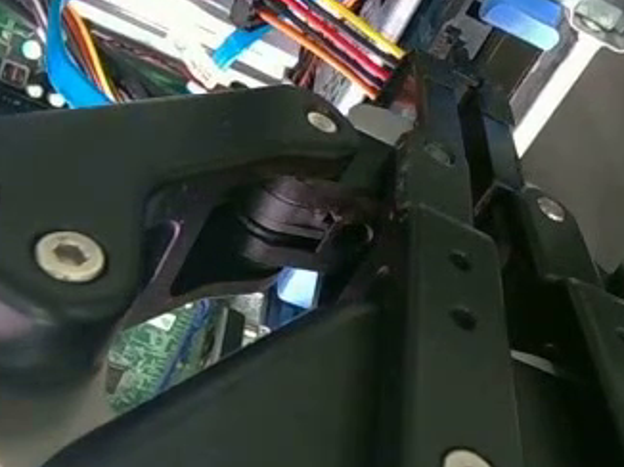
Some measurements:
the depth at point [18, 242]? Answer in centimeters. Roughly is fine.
7 centimeters

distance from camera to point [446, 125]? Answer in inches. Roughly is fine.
5 inches

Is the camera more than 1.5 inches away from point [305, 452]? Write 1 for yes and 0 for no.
1

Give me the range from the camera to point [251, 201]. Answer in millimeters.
109 millimeters

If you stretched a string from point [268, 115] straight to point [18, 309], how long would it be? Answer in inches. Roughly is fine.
2 inches

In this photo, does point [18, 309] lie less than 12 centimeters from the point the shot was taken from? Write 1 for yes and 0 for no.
1

